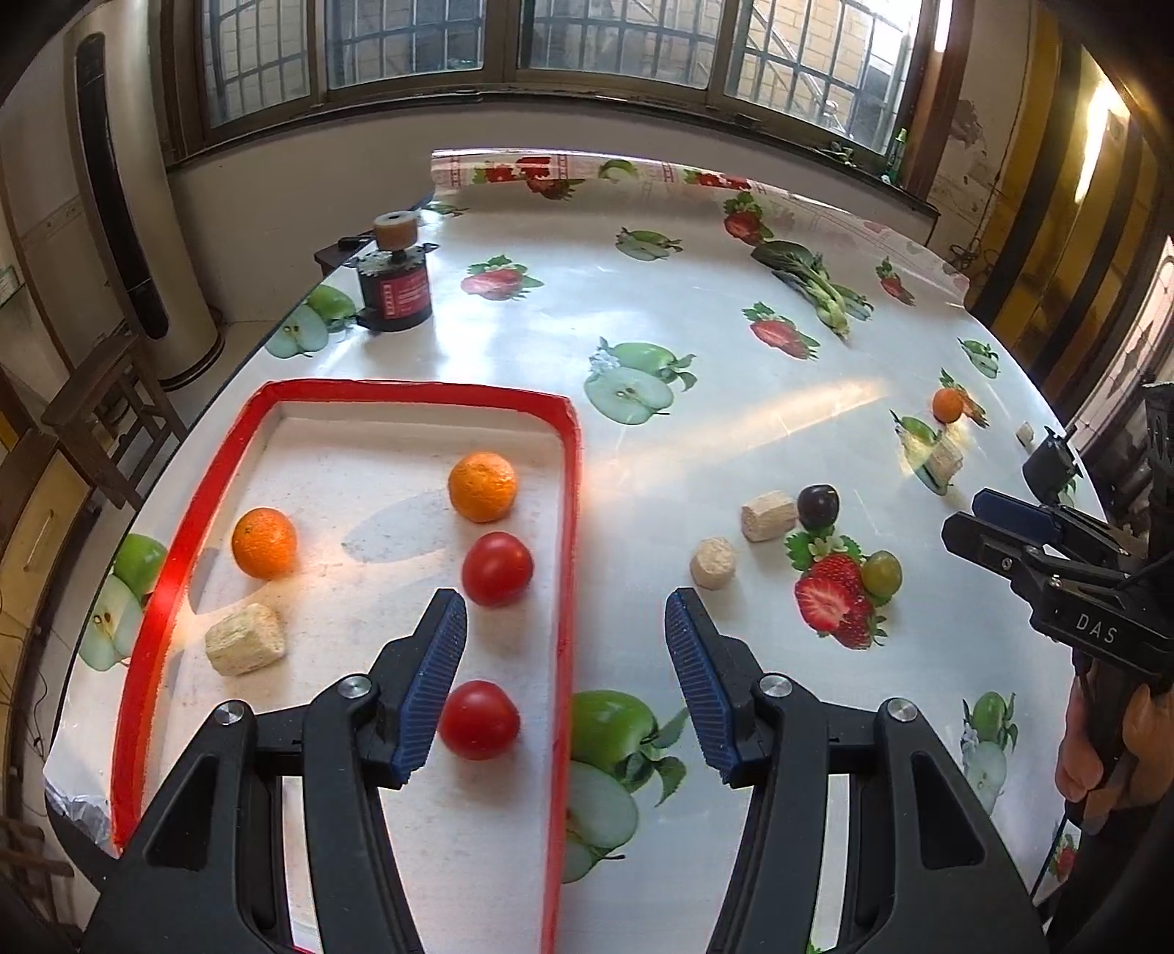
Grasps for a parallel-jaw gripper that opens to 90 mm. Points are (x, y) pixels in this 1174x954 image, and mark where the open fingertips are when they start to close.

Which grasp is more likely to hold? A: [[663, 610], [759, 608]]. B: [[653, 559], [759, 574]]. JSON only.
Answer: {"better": "B", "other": "misses"}

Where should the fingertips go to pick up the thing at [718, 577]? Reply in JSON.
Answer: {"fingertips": [[674, 542], [743, 595]]}

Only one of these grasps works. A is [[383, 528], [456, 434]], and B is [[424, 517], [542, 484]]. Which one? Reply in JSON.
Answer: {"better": "B", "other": "misses"}

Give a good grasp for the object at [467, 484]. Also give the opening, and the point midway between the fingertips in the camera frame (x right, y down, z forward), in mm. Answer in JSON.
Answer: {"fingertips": [[450, 541], [515, 463]], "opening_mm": 58, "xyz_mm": [-41, 10, 230]}

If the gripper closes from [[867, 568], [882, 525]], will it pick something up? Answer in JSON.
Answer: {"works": false, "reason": "finger_hits_object"}

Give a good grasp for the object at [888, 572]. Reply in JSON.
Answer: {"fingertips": [[860, 536], [891, 625]]}

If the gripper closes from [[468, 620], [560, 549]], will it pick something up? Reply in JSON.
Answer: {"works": false, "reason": "blocked"}

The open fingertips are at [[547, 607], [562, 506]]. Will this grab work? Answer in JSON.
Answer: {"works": false, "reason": "slips"}

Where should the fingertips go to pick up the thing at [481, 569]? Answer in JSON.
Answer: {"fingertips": [[451, 578], [547, 586]]}

